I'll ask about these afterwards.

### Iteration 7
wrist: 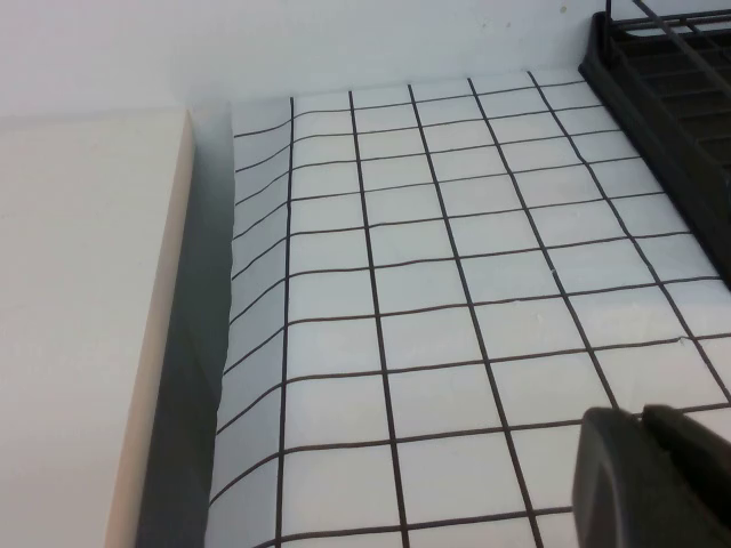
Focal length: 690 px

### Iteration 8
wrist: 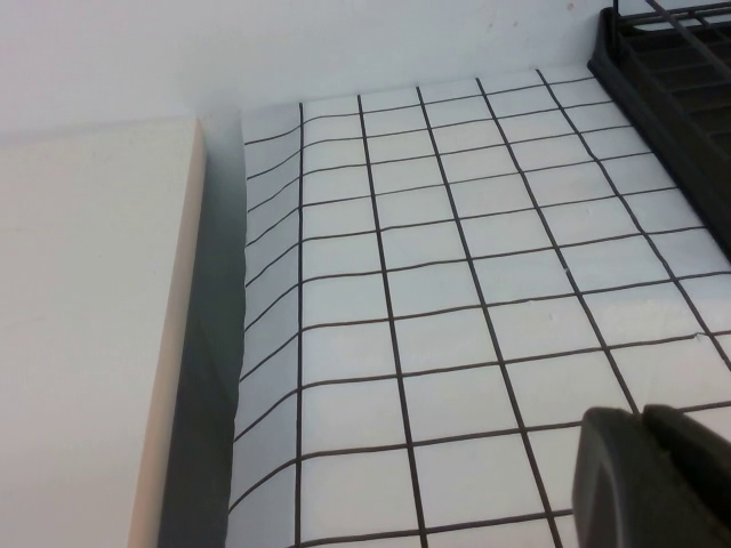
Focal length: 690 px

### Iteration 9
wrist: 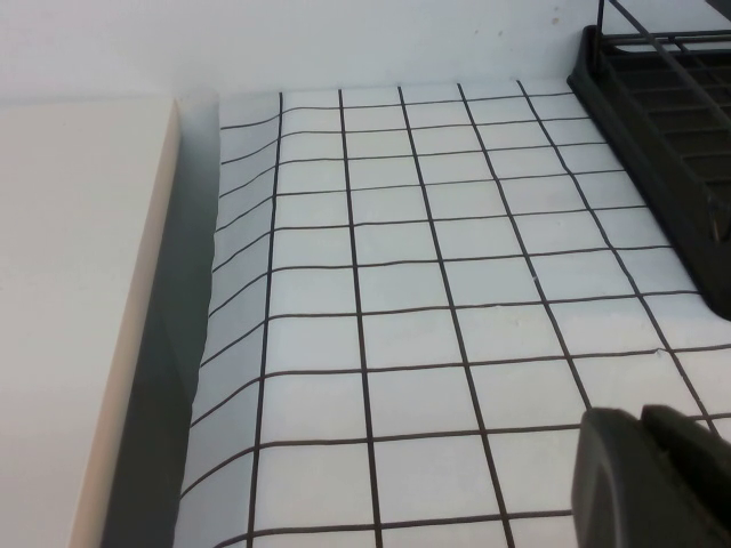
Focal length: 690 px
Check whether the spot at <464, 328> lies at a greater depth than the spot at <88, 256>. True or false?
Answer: false
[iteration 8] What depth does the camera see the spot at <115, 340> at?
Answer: 346 millimeters
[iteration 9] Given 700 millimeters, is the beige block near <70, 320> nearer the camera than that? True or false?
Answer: true
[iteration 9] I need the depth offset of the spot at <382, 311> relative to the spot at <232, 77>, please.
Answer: -179 millimeters
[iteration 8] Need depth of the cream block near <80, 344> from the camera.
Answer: 348 millimeters
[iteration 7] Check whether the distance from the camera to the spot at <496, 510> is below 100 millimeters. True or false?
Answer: false
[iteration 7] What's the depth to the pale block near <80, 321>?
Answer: 350 millimeters
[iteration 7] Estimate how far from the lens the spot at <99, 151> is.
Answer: 485 millimeters
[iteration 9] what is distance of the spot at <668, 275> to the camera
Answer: 349 millimeters
